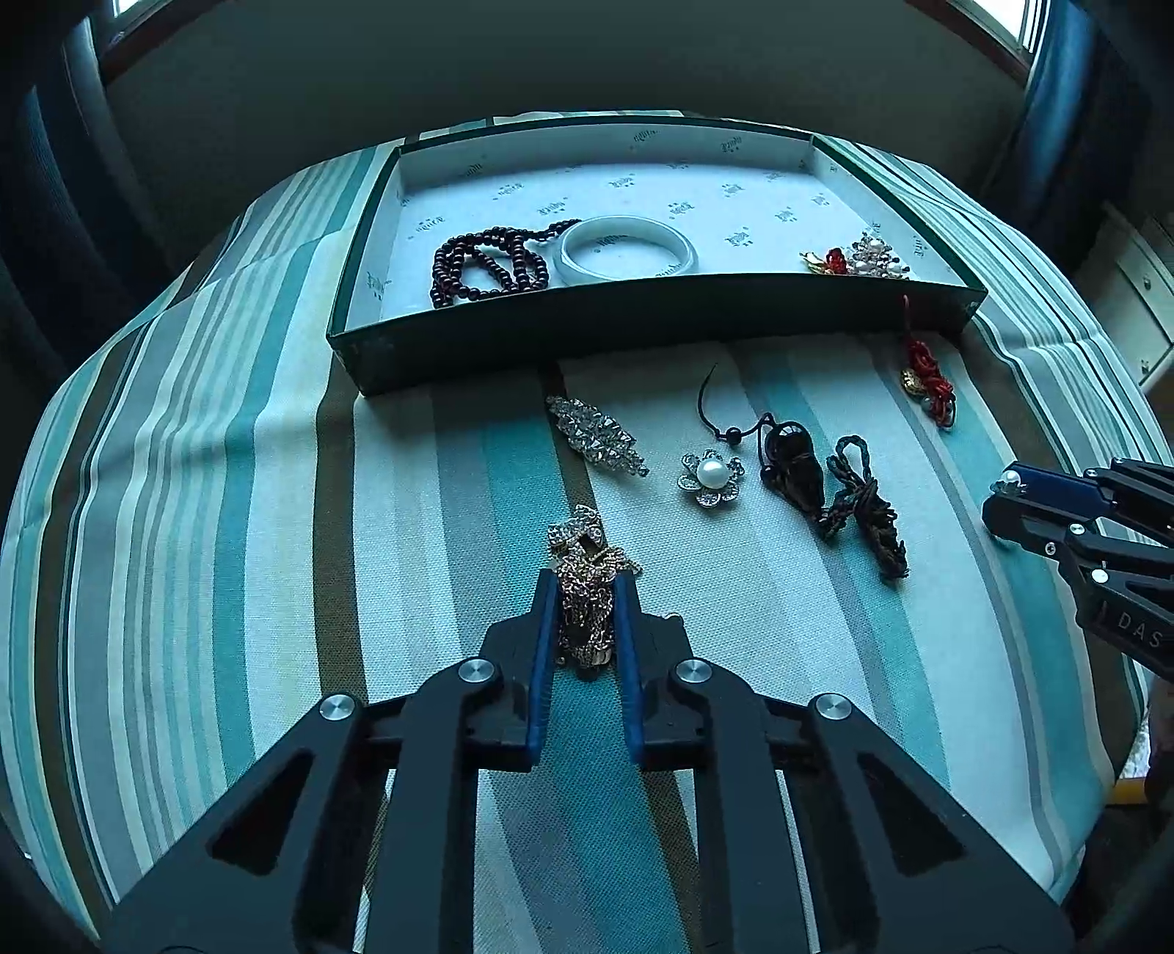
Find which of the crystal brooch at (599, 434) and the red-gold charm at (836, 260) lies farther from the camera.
The red-gold charm.
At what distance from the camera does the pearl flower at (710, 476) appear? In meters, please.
0.14 meters.
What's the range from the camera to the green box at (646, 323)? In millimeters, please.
163 millimeters.
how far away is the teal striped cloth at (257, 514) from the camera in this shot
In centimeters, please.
14 centimeters.
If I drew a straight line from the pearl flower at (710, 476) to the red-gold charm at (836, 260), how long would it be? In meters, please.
0.16 meters.
